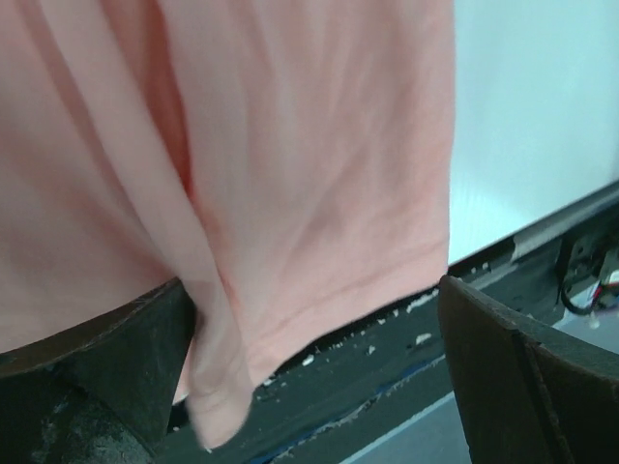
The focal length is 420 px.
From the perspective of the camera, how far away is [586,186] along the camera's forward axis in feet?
0.911

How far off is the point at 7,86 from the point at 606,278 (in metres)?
0.425

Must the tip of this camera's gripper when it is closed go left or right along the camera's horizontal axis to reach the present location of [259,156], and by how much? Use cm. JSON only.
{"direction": "left", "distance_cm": 2.1}

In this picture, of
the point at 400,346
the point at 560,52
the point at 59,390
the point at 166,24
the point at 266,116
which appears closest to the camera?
the point at 59,390

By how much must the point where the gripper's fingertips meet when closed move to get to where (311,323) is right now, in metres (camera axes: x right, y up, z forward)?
(-0.001, -0.027, 0.061)

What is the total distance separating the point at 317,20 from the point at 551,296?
0.964 ft

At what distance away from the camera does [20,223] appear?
129 millimetres

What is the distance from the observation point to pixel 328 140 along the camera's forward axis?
6.52 inches

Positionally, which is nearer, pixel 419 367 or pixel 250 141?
pixel 250 141

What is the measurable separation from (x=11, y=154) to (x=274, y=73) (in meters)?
0.083

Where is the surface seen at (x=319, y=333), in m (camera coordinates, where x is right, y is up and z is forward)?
(0.005, -0.053, 0.218)

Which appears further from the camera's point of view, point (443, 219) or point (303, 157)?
point (443, 219)

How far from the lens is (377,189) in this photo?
0.190 meters

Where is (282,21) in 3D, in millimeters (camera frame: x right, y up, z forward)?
(-9, 68, 136)

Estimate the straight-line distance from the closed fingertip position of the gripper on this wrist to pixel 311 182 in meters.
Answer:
0.045

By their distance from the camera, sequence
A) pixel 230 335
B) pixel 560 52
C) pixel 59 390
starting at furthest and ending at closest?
1. pixel 560 52
2. pixel 230 335
3. pixel 59 390

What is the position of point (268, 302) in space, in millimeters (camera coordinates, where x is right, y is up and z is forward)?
(-18, -31, 186)

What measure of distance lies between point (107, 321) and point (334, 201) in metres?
0.107

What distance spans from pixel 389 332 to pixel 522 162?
124 mm

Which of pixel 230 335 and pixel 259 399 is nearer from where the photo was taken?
pixel 230 335

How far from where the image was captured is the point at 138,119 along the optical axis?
126 mm

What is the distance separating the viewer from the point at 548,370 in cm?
7.7

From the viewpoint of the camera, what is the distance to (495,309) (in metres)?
0.106

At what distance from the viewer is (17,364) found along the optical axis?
71 millimetres

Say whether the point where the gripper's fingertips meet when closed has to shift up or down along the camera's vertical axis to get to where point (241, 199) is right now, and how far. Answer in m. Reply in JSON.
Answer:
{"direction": "up", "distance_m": 0.031}

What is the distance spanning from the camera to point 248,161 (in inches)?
6.03

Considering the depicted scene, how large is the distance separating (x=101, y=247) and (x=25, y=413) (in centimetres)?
8.9
